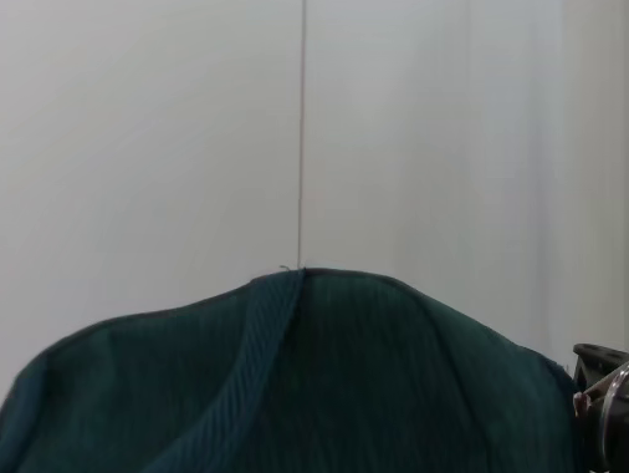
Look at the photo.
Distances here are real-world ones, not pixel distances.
Distance of point <275, 194> relative to point <163, 230>? No need to be exact.
=> 14 cm
Distance of point <192, 127> relative to point <71, 269>? No need to be exact.
=> 16 cm
Distance of point <55, 69> relative to point <113, 162>? No need to be exact.
=> 7 cm
In this picture, how far from the camera is point <275, 194>? No need to be exact.
=> 67 cm
From the camera's point of view, which is nearer: point <55, 69> or point <464, 252>?
=> point <55, 69>
Compute the depth of point <71, 269> in camera coordinates. No need to be exact.
=> 50 cm
